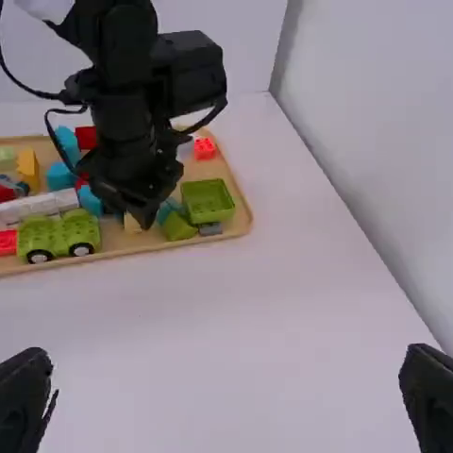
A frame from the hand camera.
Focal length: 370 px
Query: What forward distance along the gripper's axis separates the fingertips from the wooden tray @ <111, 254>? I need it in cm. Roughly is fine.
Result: 34 cm
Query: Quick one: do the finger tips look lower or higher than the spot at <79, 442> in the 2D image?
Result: higher
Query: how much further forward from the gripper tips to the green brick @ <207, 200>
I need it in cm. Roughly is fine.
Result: 41 cm
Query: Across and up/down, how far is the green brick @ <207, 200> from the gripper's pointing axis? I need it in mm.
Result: 28 mm to the left, then 113 mm down
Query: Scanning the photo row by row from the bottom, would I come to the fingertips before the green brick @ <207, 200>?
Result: yes
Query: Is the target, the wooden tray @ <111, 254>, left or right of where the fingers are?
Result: left
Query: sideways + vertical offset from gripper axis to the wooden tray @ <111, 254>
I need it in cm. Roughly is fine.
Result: 15 cm to the left, then 16 cm down
